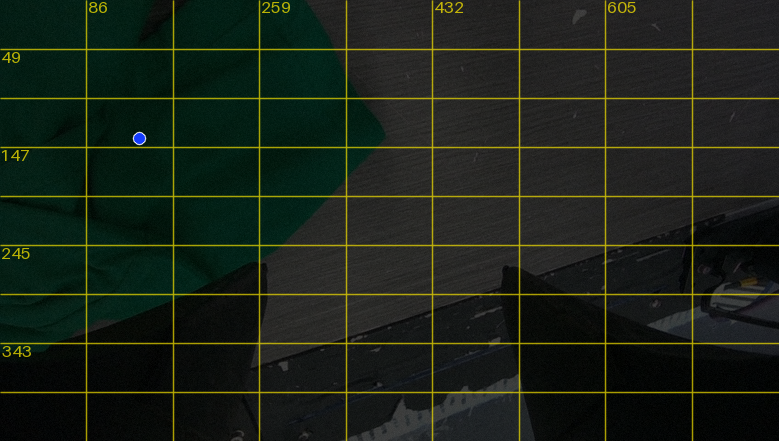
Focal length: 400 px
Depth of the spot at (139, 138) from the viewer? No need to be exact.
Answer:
179 millimetres.
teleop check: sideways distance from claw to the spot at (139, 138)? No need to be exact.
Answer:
Left: 111 millimetres.
